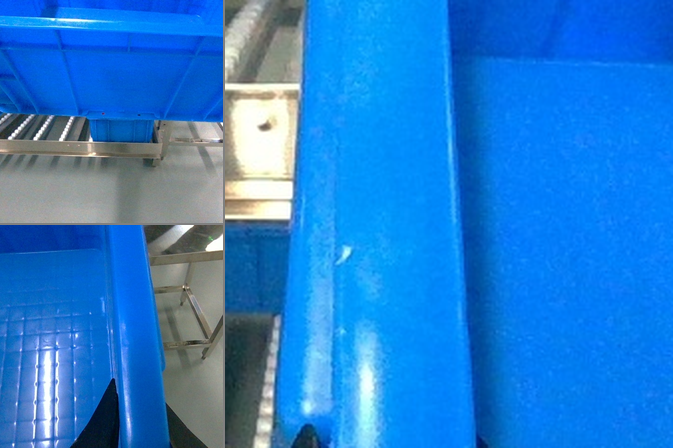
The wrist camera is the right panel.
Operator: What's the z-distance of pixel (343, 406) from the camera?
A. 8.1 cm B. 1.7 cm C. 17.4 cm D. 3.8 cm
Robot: A.
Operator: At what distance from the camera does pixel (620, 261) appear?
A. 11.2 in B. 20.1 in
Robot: A.
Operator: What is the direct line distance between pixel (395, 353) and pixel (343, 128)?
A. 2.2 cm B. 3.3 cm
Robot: B.
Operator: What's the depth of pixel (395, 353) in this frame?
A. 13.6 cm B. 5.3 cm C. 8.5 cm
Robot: C.
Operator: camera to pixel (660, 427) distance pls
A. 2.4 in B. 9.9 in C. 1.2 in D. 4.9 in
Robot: B.
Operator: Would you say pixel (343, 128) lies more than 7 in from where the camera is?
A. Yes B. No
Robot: B.
